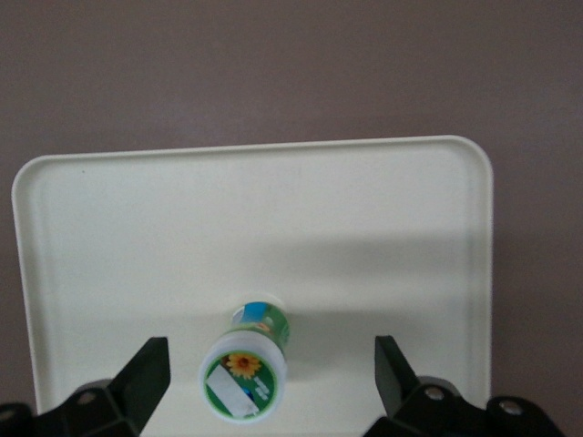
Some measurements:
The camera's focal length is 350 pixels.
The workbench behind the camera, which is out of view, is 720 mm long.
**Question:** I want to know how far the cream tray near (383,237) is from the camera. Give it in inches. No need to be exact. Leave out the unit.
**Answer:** 11

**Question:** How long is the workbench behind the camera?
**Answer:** 720 mm

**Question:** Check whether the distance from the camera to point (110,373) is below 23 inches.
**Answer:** Yes.

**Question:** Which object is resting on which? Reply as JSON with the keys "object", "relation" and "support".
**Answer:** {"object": "small container with a green label", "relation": "on", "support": "cream tray"}

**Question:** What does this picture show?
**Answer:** It shows a small green and white container with a flower on its lid, sitting on a cream tray between two black gripper fingers.

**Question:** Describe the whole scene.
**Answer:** A cream tray with rounded corners lies on a plain brownish surface. A small container with a white lid and a green label showing a yellow flower sits on the tray. Two black gripper fingers reach in from the bottom of the view, one on each side of the container.

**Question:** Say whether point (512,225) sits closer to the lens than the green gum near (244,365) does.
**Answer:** No.

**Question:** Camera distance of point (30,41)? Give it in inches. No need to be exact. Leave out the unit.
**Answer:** 11

